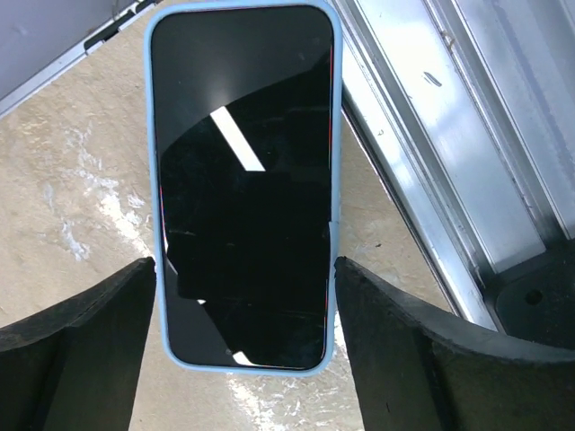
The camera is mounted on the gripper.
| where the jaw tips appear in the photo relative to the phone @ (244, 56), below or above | Below. |
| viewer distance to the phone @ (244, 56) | 0.14 metres. |
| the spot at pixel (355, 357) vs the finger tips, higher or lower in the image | Lower. |
